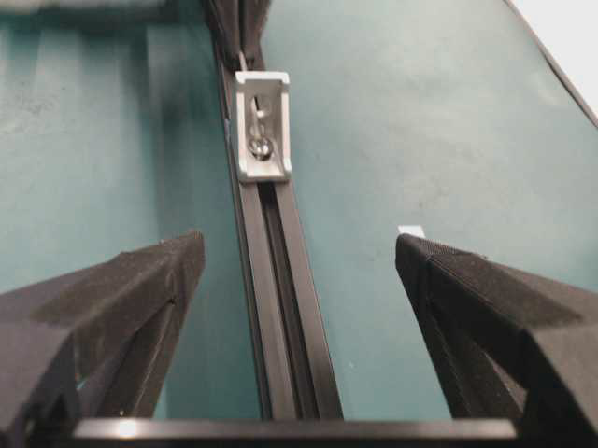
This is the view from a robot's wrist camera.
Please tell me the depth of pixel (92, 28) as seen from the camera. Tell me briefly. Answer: Pixel (92, 28) sits about 31.9 cm away.
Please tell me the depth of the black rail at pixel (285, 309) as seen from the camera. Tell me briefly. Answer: The black rail at pixel (285, 309) sits about 18.4 cm away.
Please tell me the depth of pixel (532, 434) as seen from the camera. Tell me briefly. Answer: Pixel (532, 434) sits about 9.6 cm away.
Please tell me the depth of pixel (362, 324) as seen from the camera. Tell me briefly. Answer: Pixel (362, 324) sits about 22.4 cm away.
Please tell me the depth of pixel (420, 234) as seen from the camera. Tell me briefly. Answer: Pixel (420, 234) sits about 25.8 cm away.
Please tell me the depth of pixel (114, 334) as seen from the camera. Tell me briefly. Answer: Pixel (114, 334) sits about 10.3 cm away.
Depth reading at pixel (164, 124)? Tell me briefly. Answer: Roughly 27.9 cm.
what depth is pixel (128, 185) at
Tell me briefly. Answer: 25.1 cm.
